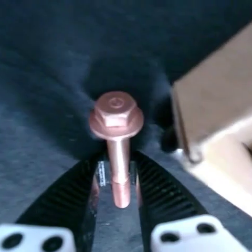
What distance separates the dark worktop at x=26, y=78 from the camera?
The dark worktop at x=26, y=78 sits about 104 mm away.
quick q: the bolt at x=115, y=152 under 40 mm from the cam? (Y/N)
N
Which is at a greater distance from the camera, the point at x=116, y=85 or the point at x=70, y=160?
Farther: the point at x=70, y=160
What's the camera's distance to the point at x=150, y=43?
Somewhere near 94 mm.
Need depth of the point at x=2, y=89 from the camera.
About 108 mm from the camera.
